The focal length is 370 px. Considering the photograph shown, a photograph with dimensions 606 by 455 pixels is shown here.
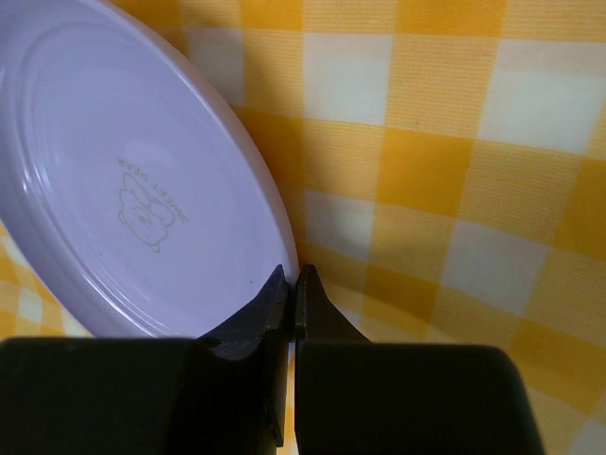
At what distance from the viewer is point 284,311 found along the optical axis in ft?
0.312

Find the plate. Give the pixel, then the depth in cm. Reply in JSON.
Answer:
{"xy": [143, 190], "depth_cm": 17.4}

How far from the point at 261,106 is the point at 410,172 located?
0.191 ft

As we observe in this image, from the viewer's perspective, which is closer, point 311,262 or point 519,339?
point 519,339

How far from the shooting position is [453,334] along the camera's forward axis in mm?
134

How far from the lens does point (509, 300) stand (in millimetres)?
119

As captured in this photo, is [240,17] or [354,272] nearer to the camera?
[240,17]

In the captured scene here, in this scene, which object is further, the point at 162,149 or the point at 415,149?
the point at 162,149

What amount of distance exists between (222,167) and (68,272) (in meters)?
0.153

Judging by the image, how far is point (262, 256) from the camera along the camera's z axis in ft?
0.502

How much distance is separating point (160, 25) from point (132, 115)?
0.037 metres

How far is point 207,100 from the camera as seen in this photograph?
0.118 meters

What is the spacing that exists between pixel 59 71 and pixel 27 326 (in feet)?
0.790

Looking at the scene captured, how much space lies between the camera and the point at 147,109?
0.482 feet

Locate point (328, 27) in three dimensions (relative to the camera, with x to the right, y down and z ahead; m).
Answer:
(0.005, -0.060, 0.112)

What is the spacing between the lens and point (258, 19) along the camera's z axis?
0.121 metres

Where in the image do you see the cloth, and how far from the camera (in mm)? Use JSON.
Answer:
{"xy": [454, 141], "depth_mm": 109}

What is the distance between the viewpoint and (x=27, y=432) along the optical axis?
0.029 meters

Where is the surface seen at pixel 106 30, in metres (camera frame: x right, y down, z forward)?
(-0.074, -0.070, 0.132)
